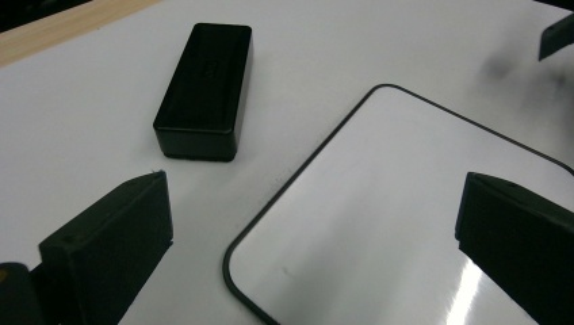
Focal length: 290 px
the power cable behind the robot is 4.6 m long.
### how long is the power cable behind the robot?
the power cable is 4.6 m long.

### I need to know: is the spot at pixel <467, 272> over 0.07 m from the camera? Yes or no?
Yes.

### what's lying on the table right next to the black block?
a white board with dark edging

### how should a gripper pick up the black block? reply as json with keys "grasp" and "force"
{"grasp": "close the fingers on its two long sides", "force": "gentle but firm"}

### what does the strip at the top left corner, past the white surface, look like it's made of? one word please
wood

